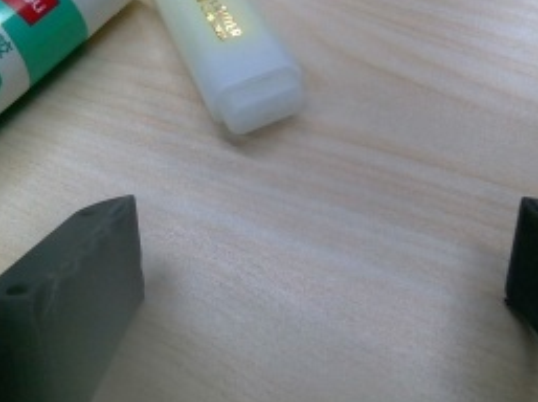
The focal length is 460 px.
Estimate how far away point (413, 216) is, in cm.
11.1
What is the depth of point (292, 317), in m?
0.100
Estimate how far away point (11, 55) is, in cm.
11.2
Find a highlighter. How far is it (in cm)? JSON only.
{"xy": [245, 70], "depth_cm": 11.3}
